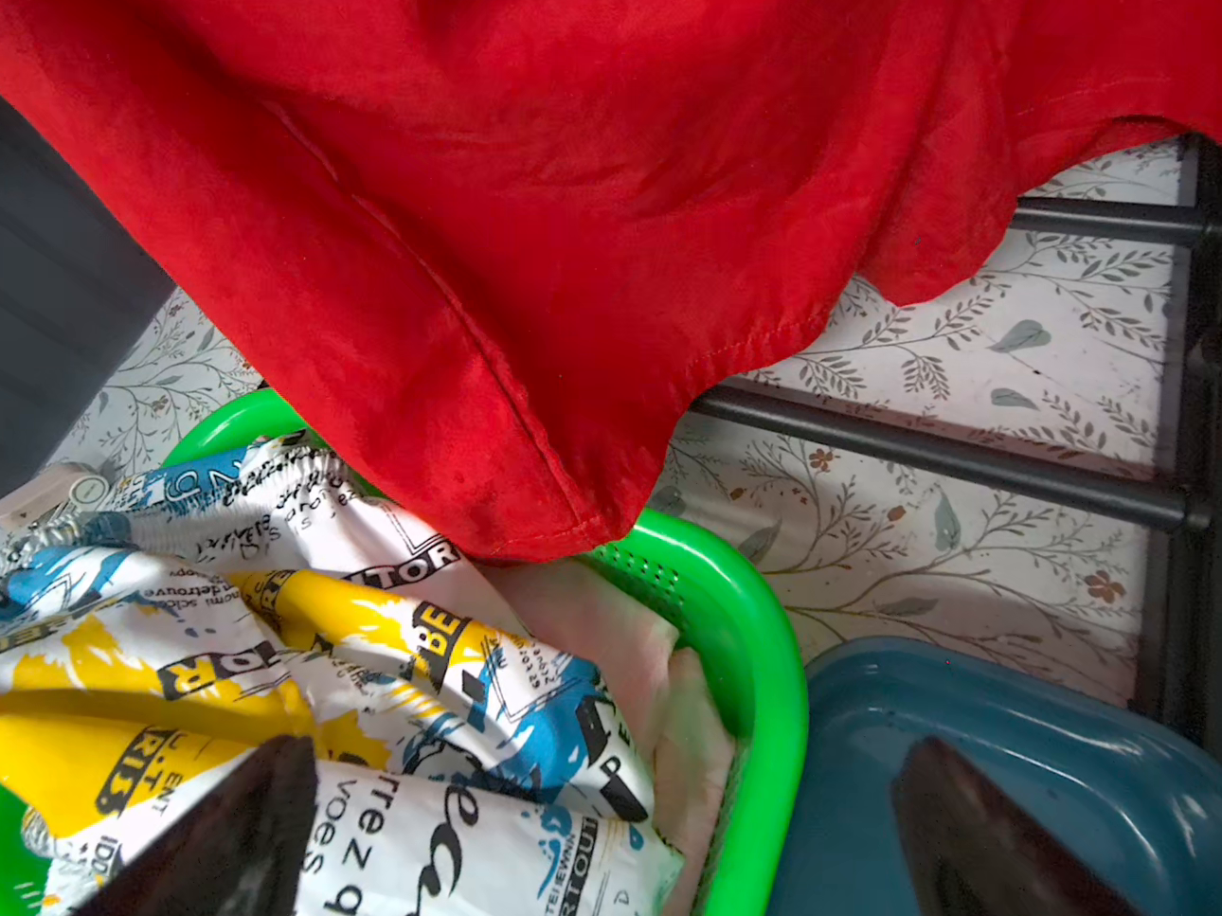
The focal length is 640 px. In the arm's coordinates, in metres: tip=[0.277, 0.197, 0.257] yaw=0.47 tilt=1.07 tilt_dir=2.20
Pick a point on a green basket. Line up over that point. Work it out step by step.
Green basket: pixel (669, 561)
Going straight down, the gripper lands at: (736, 823)
Error right in the picture: about -0.021 m
Error up in the picture: about 0.090 m
Picture right, in the arm's axes = (cos(yaw), sin(yaw)) = (cos(0.47), sin(0.47)) = (0.892, 0.453)
Picture up, in the arm's axes = (-sin(yaw), cos(yaw)) = (-0.453, 0.892)
Move = error right * picture right + error up * picture up = -0.021 * (0.892, 0.453) + 0.090 * (-0.453, 0.892) = (-0.060, 0.071) m
Target = tip + move = (0.277, 0.197) + (-0.060, 0.071) = (0.217, 0.268) m
Length of the move = sqrt((-0.060)^2 + 0.071^2) = 0.093 m
Lined up before the move (within 0.02 m)? 0.093 >= 0.02, so no
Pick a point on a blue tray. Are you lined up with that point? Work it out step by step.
Blue tray: pixel (1129, 794)
Going straight down, the gripper lands at: (736, 823)
Error right in the picture: about 0.144 m
Error up in the picture: about 0.012 m
Picture right, in the arm's axes = (cos(yaw), sin(yaw)) = (cos(0.47), sin(0.47)) = (0.892, 0.453)
Picture up, in the arm's axes = (-sin(yaw), cos(yaw)) = (-0.453, 0.892)
Move = error right * picture right + error up * picture up = 0.144 * (0.892, 0.453) + 0.012 * (-0.453, 0.892) = (0.123, 0.076) m
Target = tip + move = (0.277, 0.197) + (0.123, 0.076) = (0.400, 0.273) m
Length of the move = sqrt(0.123^2 + 0.076^2) = 0.145 m
Lined up (within 0.02 m)? 0.145 >= 0.02, so no
